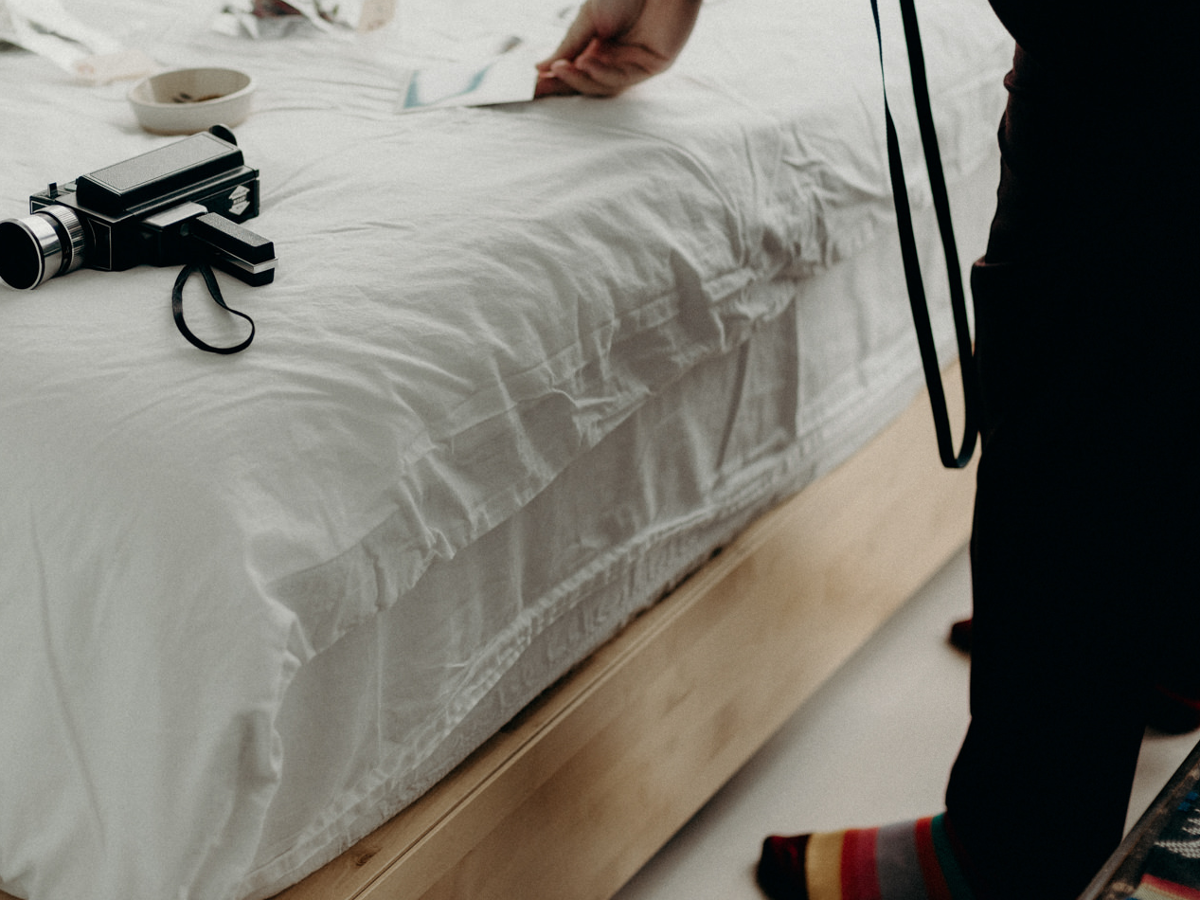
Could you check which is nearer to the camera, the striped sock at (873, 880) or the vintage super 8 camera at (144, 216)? The vintage super 8 camera
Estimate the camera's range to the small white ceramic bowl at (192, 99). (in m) 1.753 m
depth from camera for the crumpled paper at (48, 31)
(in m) 1.907 m
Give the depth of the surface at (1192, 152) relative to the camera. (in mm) 1434 mm
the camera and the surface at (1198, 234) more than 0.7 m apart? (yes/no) Yes
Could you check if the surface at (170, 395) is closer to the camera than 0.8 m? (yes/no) No
